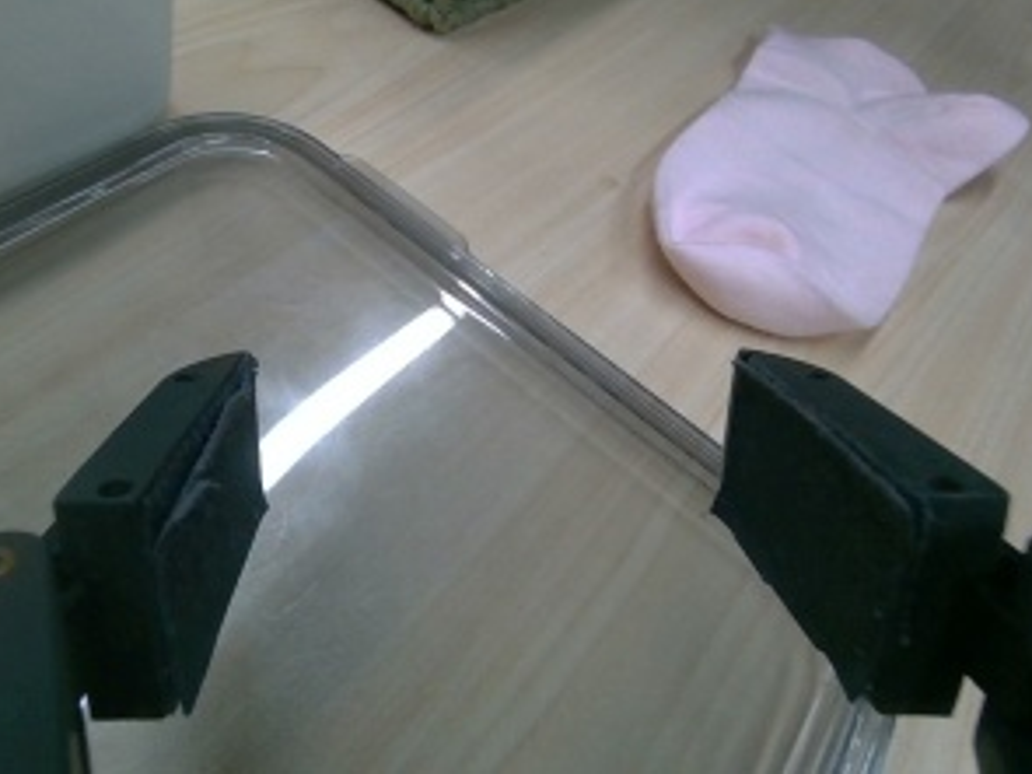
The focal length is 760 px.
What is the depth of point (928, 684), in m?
0.066
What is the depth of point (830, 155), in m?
0.259
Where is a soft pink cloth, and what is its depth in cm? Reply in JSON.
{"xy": [809, 173], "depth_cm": 25.2}
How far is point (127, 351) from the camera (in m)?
0.159
